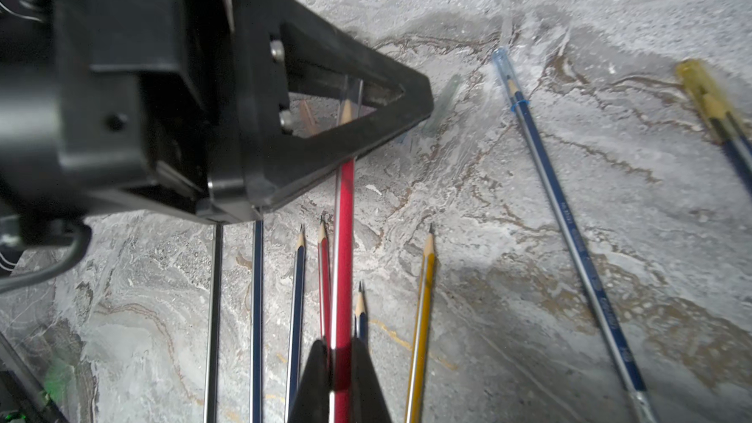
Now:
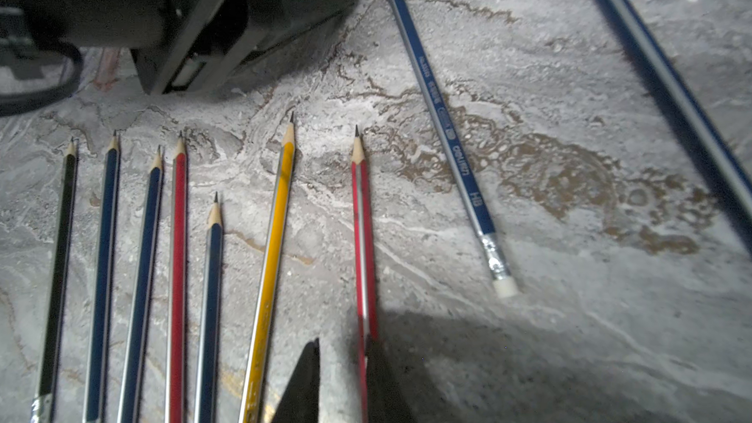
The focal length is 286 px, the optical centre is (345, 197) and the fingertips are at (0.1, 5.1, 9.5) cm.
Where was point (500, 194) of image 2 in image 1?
[646, 349]
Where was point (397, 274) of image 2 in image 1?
[541, 400]
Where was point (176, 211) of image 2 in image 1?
[324, 292]
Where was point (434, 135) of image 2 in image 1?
[575, 276]
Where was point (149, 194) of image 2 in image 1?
[296, 269]
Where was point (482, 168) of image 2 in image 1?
[626, 320]
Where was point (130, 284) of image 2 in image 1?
[280, 346]
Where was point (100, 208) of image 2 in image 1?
[249, 270]
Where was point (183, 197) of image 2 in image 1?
[327, 279]
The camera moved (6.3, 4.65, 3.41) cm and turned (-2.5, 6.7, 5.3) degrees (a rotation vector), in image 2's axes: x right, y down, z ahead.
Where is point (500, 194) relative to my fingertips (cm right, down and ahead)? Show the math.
Same point in image 1: (646, 349)
Lens distortion: small, but non-square pixels can throw off triangulation
Depth by eye ~ 11.0 cm
Right of the camera = (x - centre x) * depth / focal length = (500 - 345) * 11.0 / 286 = 6.0 cm
Down from the camera = (y - centre y) * depth / focal length = (194 - 197) * 11.0 / 286 = -0.1 cm
From the fingertips = (right, down, depth) - fingertips = (6.0, -0.1, 11.0) - (0.1, 5.1, 9.5) = (5.9, -5.2, 1.5) cm
If I closed now, would that point be between the fingertips? no
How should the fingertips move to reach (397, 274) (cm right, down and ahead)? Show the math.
Same point in image 1: (541, 400)
Lens distortion: small
Corrected for the turn = (541, 400) rotated by (2.5, -6.7, -5.3) degrees = (506, 353)
Disparity in x = 506 - 397 = 109 px
Pixels from centre = 506 - 345 = 161 px
Depth = (focal length * move right - pixels from centre * move ahead) / disparity = (286 * 6.3 - 161 * 3.41) / 109 = (1801.8 - 549.01) / 109 = 1252.79 / 109 = 11.5 cm
Right of the camera ~ 2.1 cm
Down from the camera ~ 2.9 cm
From the fingertips = (right, down, depth) - fingertips = (2.1, 2.9, 11.5) - (0.1, 5.1, 9.5) = (2.0, -2.2, 2.0) cm
If I closed now, would that point be between the fingertips? no
